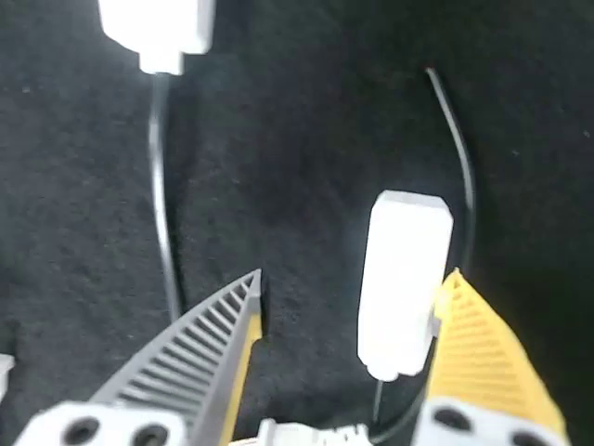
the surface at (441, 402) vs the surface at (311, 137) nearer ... surface at (441, 402)
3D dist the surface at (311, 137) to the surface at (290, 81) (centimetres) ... 2.0
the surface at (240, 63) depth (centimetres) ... 14.8
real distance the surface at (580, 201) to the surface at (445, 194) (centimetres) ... 4.3
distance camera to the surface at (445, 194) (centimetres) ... 14.4
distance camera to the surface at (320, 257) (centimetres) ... 15.2
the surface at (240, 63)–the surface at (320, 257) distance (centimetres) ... 7.4
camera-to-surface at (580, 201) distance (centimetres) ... 14.0
